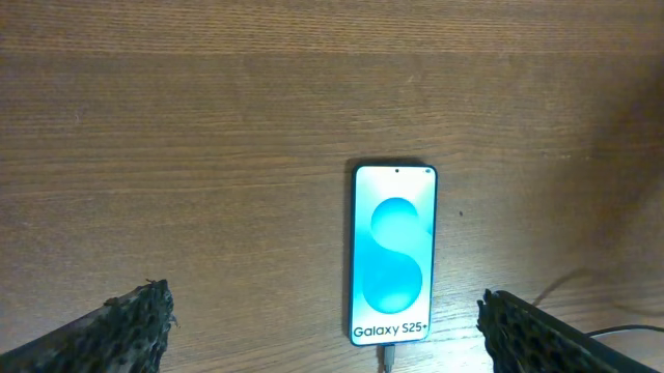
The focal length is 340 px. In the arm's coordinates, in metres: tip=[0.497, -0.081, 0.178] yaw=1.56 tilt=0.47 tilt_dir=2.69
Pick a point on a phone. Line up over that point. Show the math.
Phone: at (395, 188)
Where the gripper would land: (282, 220)
Offset right in the picture: about 0.095 m
Offset up in the picture: about 0.028 m
Picture right, in the arm's axes = (cos(yaw), sin(yaw)) = (cos(1.56), sin(1.56)) = (0.011, 1.000)
Picture up, in the arm's axes = (-sin(yaw), cos(yaw)) = (-1.000, 0.011)
Move = offset right * picture right + offset up * picture up = 0.095 * (0.011, 1.000) + 0.028 * (-1.000, 0.011) = (-0.027, 0.095) m
Goal = tip + move = (0.497, -0.081) + (-0.027, 0.095) = (0.470, 0.014) m
Distance to move = sqrt((-0.027)^2 + 0.095^2) = 0.099 m
Lined up before the move (within 0.02 m)? 0.099 >= 0.02, so no
